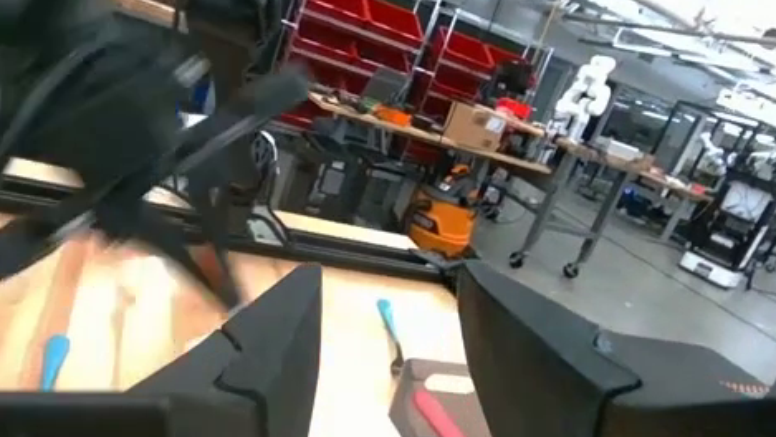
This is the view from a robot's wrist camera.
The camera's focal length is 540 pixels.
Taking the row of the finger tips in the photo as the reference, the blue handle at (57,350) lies below it.
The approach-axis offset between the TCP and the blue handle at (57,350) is 27.5 cm.
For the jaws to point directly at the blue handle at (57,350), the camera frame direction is down.
